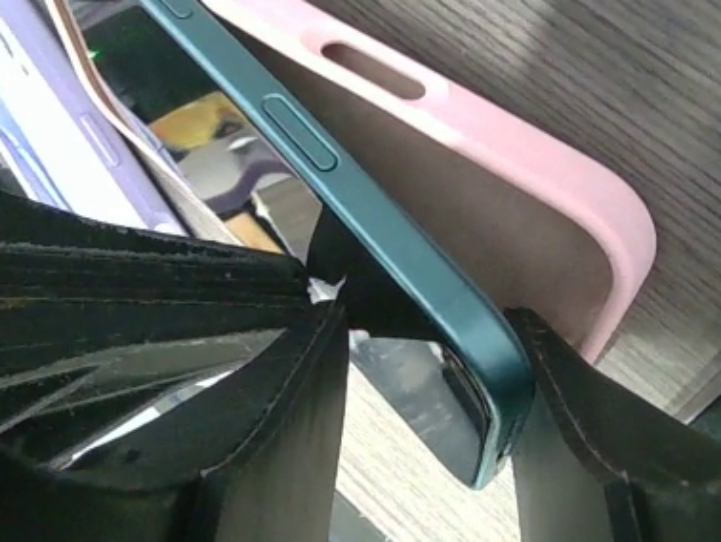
Question: Does the surface at column 393, row 142 lie farther from the camera than the surface at column 31, row 6? (yes/no)
Answer: no

Question: How far back from the lens is the surface at column 601, row 58? [inches]
Answer: 4.0

Question: Tell me if the surface at column 672, row 348 is nearer to the camera than 2 in. (yes/no)
Answer: no

Question: How far from the camera would you say the surface at column 298, row 142 is? [inches]
Answer: 4.6

Question: For the log: distance between the surface at column 601, row 58 and the surface at column 298, row 142? [inches]
Answer: 1.9

